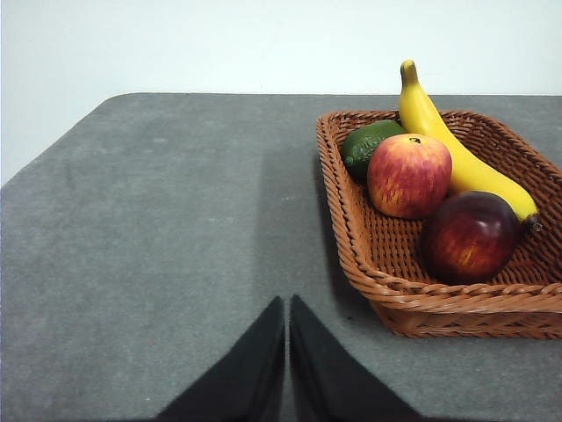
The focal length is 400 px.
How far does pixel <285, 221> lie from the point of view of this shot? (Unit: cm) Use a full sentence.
Seen from the camera, pixel <285, 221> lies at a depth of 36.7 cm.
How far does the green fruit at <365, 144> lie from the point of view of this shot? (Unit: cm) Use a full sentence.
Seen from the camera, the green fruit at <365, 144> lies at a depth of 38.2 cm.
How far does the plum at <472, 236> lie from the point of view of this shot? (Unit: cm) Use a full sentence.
Seen from the camera, the plum at <472, 236> lies at a depth of 25.8 cm.
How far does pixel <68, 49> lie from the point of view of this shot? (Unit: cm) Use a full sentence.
Seen from the camera, pixel <68, 49> lies at a depth of 64.1 cm.
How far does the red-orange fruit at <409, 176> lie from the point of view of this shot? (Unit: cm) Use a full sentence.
Seen from the camera, the red-orange fruit at <409, 176> lies at a depth of 32.0 cm.
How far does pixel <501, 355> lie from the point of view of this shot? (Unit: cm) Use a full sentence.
Seen from the camera, pixel <501, 355> lies at a depth of 24.9 cm.
